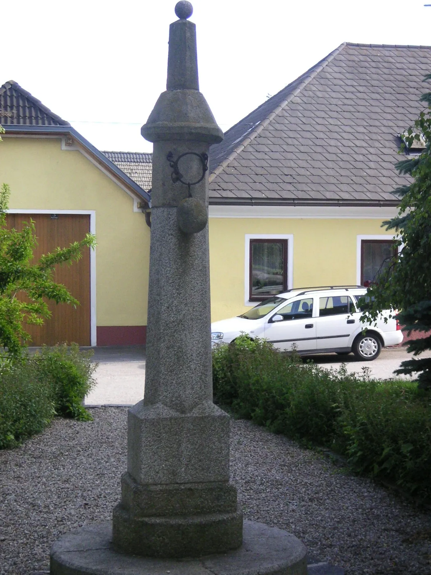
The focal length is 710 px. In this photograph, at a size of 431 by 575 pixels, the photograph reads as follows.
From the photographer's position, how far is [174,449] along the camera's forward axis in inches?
163

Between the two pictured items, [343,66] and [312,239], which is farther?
[343,66]

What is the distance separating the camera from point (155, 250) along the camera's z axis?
427 cm

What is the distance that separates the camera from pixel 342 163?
18719mm

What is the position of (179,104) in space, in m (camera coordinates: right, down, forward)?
(-0.22, -1.10, 4.27)

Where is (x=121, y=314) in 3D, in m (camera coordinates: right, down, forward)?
(-2.42, 0.69, 18.28)

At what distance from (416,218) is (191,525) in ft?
12.4

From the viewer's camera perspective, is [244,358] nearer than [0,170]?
Yes

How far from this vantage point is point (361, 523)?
5.37 m

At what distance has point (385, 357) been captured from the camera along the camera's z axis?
1634 cm

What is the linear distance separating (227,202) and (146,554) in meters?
13.7

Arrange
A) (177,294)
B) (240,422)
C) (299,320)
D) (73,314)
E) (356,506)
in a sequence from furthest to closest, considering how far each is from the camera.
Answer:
(73,314) > (299,320) > (240,422) > (356,506) > (177,294)

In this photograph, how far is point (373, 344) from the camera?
51.5 ft

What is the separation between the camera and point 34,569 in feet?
14.4

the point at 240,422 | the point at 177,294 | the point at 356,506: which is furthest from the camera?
the point at 240,422

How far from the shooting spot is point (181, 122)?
420cm

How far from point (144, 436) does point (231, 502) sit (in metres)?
0.65

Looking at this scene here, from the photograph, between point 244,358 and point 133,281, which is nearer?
point 244,358

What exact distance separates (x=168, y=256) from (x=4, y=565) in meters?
2.20

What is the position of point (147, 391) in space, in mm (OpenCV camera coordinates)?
(-407, 623, 4270)

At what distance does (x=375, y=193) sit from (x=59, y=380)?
1121cm

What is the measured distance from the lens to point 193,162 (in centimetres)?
426

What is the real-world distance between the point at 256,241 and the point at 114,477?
11.9 m
